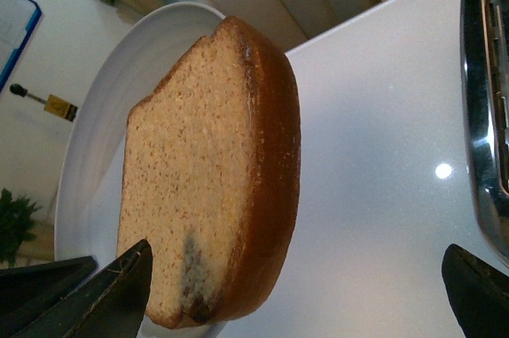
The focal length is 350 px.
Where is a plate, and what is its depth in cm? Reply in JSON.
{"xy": [144, 56], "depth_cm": 22.6}
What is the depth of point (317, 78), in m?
0.62
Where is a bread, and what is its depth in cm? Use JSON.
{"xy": [211, 182], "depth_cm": 11.1}
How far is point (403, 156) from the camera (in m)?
0.45
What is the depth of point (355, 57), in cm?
57.7
